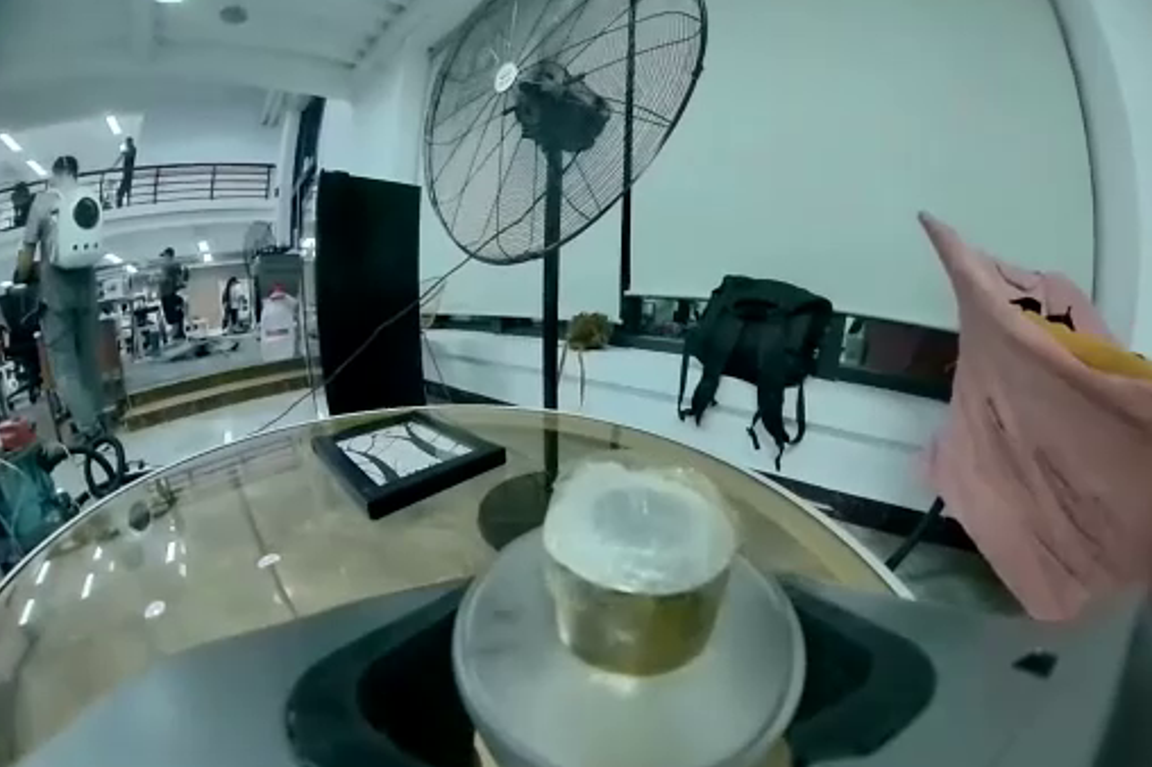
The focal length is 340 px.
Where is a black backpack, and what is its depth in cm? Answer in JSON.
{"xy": [747, 332], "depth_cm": 100.1}
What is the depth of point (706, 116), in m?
1.079
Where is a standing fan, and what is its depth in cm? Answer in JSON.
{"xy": [565, 105], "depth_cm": 60.4}
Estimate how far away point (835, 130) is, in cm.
86.7
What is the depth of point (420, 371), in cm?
133.6
